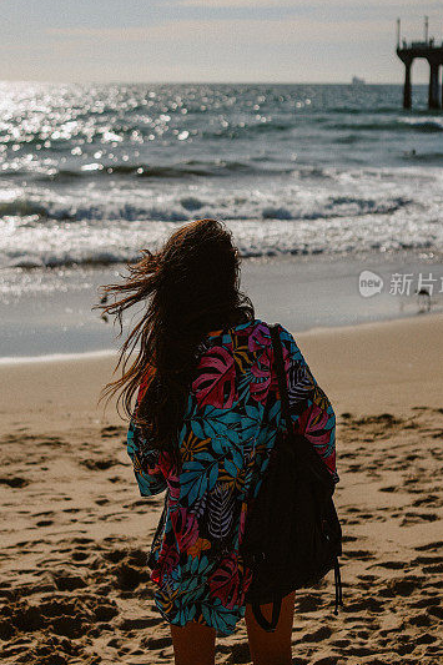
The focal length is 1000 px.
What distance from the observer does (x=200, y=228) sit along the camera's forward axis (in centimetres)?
241

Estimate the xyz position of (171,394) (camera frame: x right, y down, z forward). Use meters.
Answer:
(-0.12, 0.15, 2.37)

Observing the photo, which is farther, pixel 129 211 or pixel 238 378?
pixel 129 211

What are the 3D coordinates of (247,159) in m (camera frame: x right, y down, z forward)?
(0.87, -5.73, 32.91)

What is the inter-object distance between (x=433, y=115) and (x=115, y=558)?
50.2 metres

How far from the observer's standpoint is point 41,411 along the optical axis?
7092mm

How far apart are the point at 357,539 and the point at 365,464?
1.07 metres

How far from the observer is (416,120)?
48.0 meters

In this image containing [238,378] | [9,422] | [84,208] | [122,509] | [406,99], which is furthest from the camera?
[406,99]

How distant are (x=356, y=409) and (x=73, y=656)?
3.57 meters

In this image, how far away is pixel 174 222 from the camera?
751 inches

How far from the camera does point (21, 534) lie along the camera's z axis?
16.1ft

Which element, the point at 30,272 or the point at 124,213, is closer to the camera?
the point at 30,272

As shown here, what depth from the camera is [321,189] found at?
2425 cm

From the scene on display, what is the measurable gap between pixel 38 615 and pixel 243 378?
2199 mm

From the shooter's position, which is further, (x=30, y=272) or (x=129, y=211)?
(x=129, y=211)

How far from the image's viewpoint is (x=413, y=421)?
21.8 ft

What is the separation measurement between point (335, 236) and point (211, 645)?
1395 cm

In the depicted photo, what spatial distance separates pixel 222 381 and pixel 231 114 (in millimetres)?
60032

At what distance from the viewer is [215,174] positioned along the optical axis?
1142 inches

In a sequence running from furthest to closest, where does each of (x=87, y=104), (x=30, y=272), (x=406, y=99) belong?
(x=87, y=104), (x=406, y=99), (x=30, y=272)

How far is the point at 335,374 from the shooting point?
804cm

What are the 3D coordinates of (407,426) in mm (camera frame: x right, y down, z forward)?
(1203, 604, 6532)
